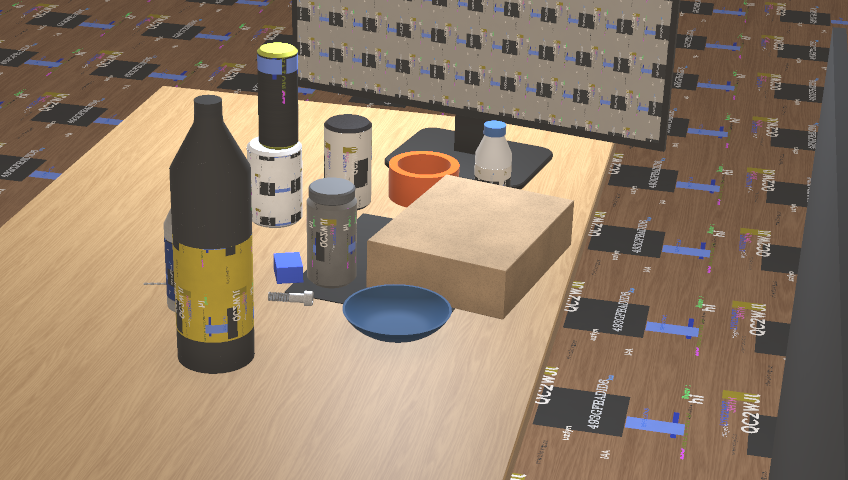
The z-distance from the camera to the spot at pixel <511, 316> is 1.92 meters.
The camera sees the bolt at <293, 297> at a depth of 1.92 meters.
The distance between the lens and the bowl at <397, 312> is 1.90 meters.
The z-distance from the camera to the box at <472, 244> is 1.94 meters.
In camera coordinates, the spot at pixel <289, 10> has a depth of 5.34 meters.
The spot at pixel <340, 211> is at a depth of 1.92 meters.
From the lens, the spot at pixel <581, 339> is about 3.29 meters away.
